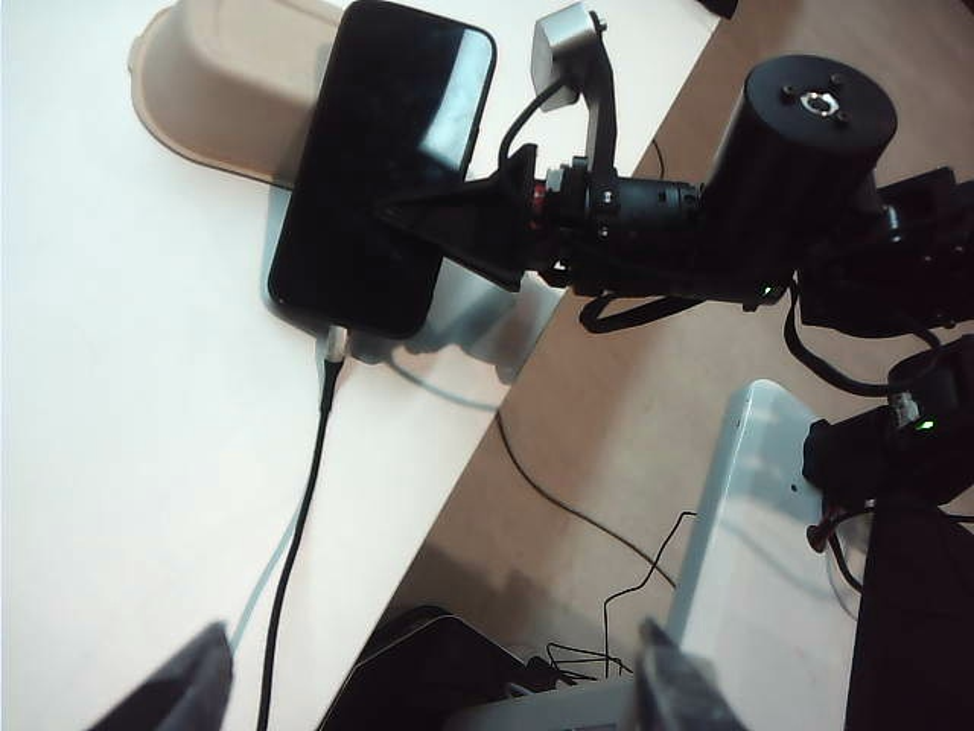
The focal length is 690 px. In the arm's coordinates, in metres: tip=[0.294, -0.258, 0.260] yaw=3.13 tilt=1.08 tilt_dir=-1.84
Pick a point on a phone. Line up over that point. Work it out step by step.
Phone: at (384, 166)
Where the gripper would land: (211, 716)
Offset right in the image ≈ 0.023 m
Offset up in the image ≈ 0.257 m
Image right, in the arm's axes = (cos(yaw), sin(yaw)) = (cos(3.13), sin(3.13)) = (-1.000, 0.012)
Image up, in the arm's axes = (-sin(yaw), cos(yaw)) = (-0.012, -1.000)
Move = offset right × image right + offset up × image up = 0.023 × (-1.000, 0.012) + 0.257 × (-0.012, -1.000) = (-0.026, -0.257) m
Goal = tip + move = (0.294, -0.258) + (-0.026, -0.257) = (0.268, -0.515) m
Distance to move = √((-0.026)² + (-0.257)²) = 0.258 m
Lined up already (within 0.02 m)? 0.258 ≥ 0.02, so no
